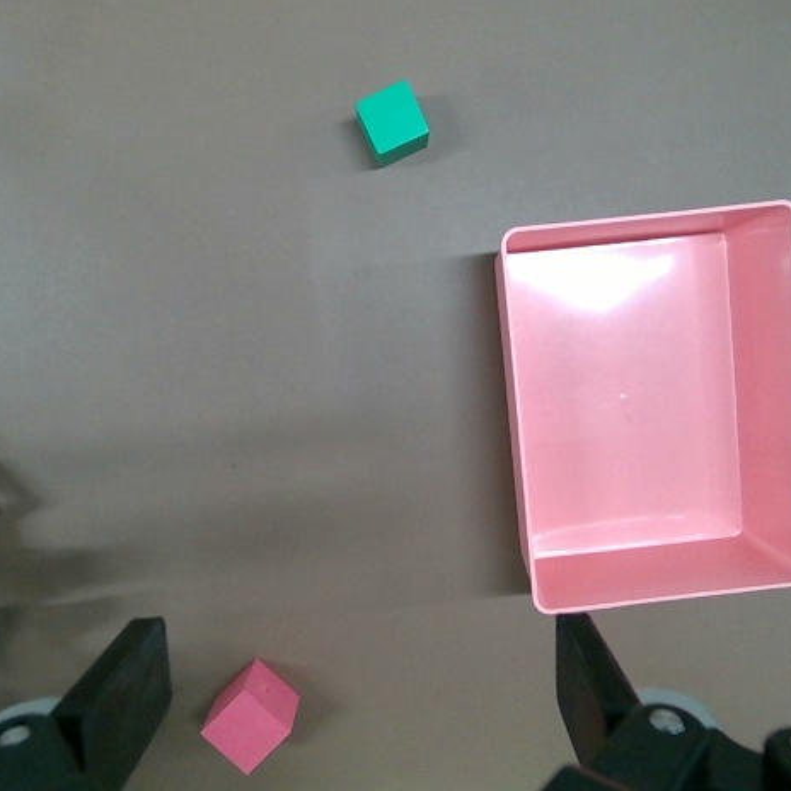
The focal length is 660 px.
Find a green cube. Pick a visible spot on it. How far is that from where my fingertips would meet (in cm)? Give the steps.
Where the fingertips would meet: at (363, 624), depth ≈ 16.4 cm
Green cube: at (392, 121), depth ≈ 56.5 cm
Forward = object depth − fingertip depth = 56.5 − 16.4 = 40.1 cm
Right of the fingertips ≈ -0.1 cm
Down from the fingertips ≈ -28.5 cm
Distance = √(forward² + right² + down²) = √(40.1² + (-0.1)² + (-28.5)²) = 49.2 cm
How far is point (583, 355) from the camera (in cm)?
63.6
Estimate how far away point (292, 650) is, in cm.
66.2
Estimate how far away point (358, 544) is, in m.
0.651
